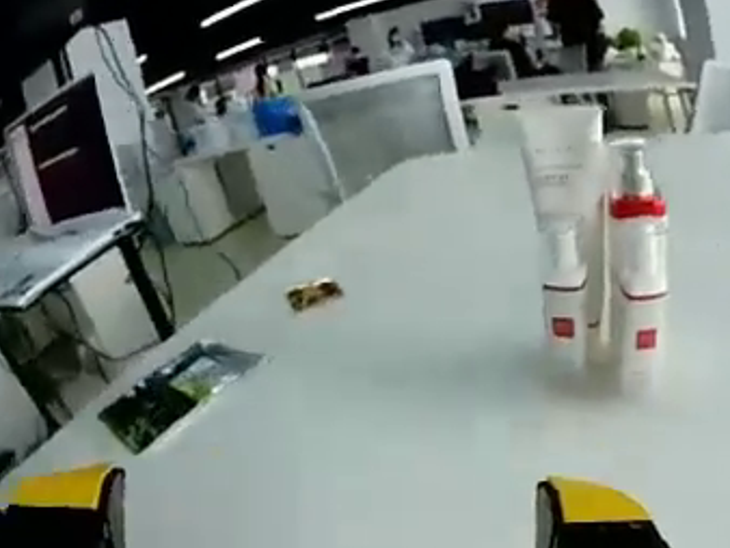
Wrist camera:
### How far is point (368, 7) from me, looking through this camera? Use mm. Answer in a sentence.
From the viewpoint of this photo, point (368, 7) is 4796 mm away.

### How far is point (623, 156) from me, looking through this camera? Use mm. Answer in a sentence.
From the viewpoint of this photo, point (623, 156) is 239 mm away.

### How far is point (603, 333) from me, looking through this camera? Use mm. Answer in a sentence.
From the viewpoint of this photo, point (603, 333) is 303 mm away.

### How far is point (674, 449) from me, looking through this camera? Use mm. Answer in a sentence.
From the viewpoint of this photo, point (674, 449) is 215 mm away.

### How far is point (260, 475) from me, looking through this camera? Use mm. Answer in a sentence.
From the viewpoint of this photo, point (260, 475) is 289 mm away.

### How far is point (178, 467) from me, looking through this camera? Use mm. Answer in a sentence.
From the viewpoint of this photo, point (178, 467) is 309 mm away.

